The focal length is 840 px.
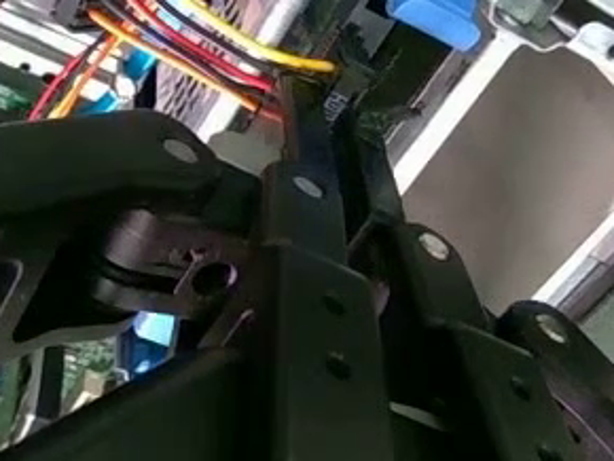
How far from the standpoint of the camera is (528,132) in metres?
0.24

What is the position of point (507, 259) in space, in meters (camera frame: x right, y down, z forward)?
(0.054, 0.007, 0.231)

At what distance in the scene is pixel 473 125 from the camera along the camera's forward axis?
271 mm

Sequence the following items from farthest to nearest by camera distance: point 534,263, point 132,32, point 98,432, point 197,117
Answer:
point 534,263 → point 197,117 → point 132,32 → point 98,432

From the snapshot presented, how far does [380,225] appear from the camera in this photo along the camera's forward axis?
0.13 m

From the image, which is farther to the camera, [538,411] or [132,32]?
[132,32]

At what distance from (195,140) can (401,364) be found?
41mm

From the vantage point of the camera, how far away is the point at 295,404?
77 millimetres

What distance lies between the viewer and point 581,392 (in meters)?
0.11

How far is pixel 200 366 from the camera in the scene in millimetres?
85

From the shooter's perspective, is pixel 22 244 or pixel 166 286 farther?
pixel 166 286

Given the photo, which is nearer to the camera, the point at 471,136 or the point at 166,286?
the point at 166,286

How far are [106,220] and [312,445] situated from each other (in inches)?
1.71

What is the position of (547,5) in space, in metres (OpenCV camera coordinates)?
(0.044, -0.042, 0.155)

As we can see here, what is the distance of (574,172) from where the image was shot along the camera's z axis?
217 millimetres

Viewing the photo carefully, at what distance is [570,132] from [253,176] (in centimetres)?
12.8

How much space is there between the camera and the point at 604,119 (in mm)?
213

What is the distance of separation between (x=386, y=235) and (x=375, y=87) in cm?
4.5

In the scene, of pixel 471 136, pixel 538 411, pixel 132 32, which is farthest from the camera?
pixel 471 136

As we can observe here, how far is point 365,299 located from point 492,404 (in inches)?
0.71

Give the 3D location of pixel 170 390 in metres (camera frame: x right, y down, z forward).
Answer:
(-0.013, 0.015, 0.081)

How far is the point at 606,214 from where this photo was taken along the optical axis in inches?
7.03
